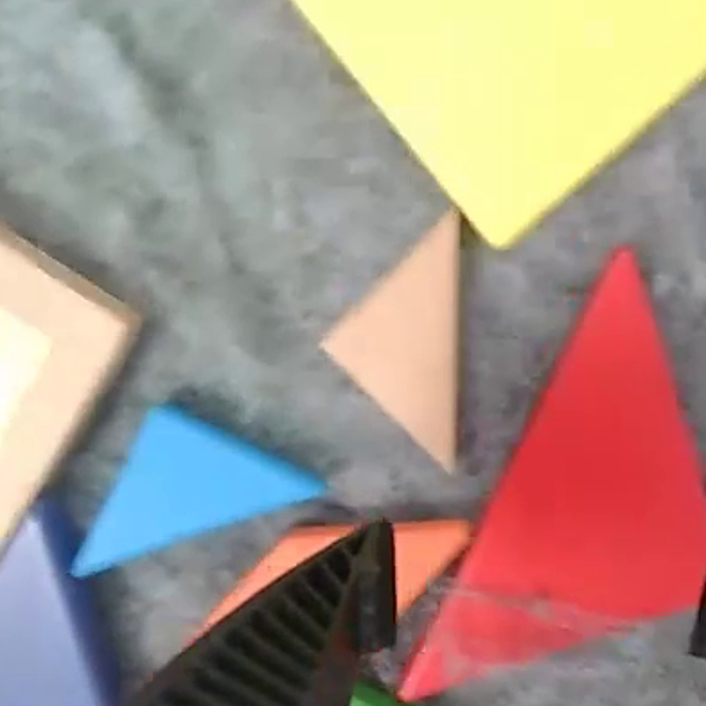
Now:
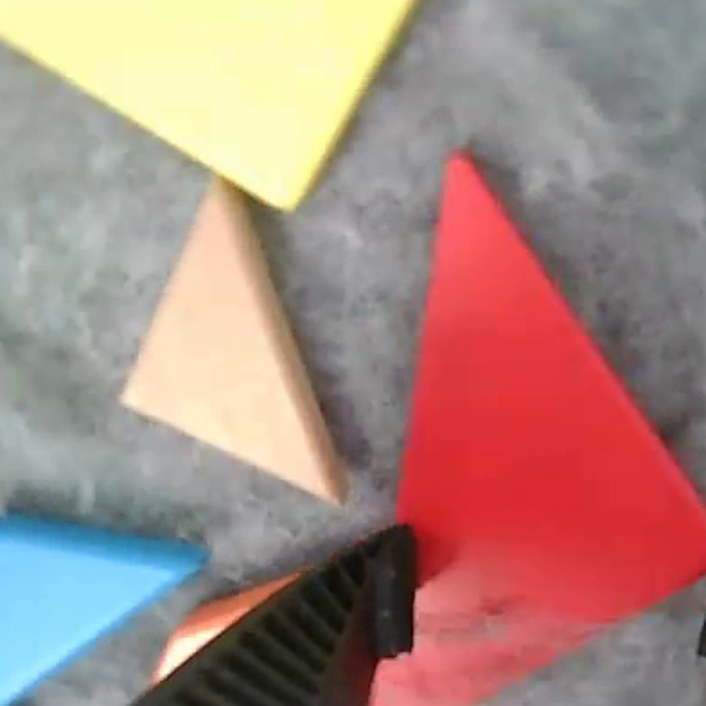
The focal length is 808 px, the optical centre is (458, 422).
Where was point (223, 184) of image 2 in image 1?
[456, 217]
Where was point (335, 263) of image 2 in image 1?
[501, 295]
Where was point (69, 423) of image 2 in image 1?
[254, 350]
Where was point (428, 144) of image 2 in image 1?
[594, 236]
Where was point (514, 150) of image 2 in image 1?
[653, 259]
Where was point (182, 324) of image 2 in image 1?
[386, 302]
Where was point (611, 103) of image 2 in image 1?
out of view
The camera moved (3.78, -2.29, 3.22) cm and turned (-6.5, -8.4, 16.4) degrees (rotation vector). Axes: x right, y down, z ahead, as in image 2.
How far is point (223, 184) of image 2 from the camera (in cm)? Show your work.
In image 1: (456, 217)
Lens distortion: small
Corrected for the turn = (456, 217) rotated by (6.5, 8.4, -16.4) degrees = (502, 108)
Disparity in x = 502 − 223 = 279 px
Pixels from centre = 502 − 458 = 44 px
Depth = (focal length × move right − pixels from centre × move ahead) ÷ disparity = (808 × 3.78 − 44 × 3.22) ÷ 279 = (3054.24 − 141.68) ÷ 279 = 2912.56 ÷ 279 = 10.4 cm
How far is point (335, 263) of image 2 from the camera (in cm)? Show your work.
In image 1: (501, 295)
Lens distortion: small
Corrected for the turn = (501, 295) rotated by (6.5, 8.4, -16.4) degrees = (570, 173)
Disparity in x = 570 − 335 = 235 px
Pixels from centre = 570 − 458 = 112 px
Depth = (focal length × move right − pixels from centre × move ahead) ÷ disparity = (808 × 3.78 − 112 × 3.22) ÷ 235 = (3054.24 − 360.64) ÷ 235 = 2693.6 ÷ 235 = 11.5 cm
